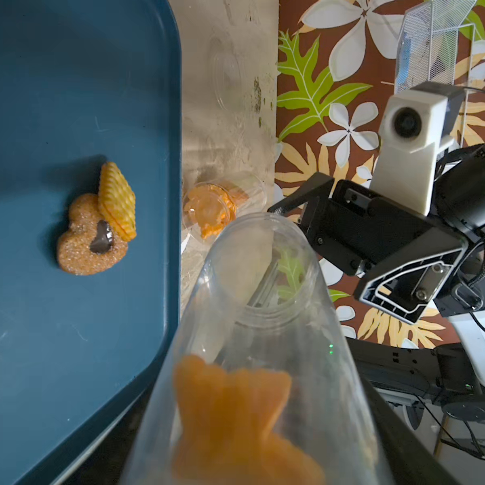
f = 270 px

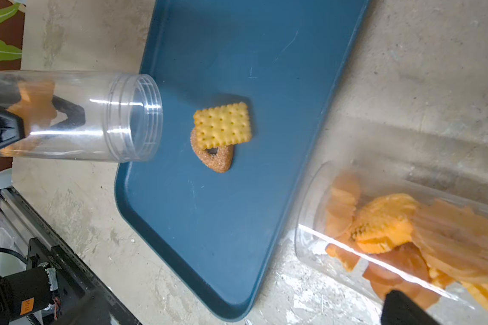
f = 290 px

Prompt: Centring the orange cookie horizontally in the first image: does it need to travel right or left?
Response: Right

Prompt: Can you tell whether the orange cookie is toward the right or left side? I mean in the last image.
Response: Right

